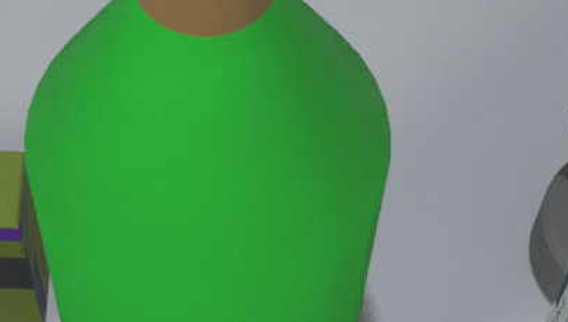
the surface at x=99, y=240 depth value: 33.6 centimeters
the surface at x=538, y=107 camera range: 64.3 centimeters
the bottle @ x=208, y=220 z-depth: 32.6 centimeters
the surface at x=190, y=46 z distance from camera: 30.0 centimeters
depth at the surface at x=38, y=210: 35.2 centimeters
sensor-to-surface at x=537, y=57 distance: 65.6 centimeters
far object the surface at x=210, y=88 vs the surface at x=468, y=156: the surface at x=468, y=156
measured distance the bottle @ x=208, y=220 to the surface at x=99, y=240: 2.8 centimeters
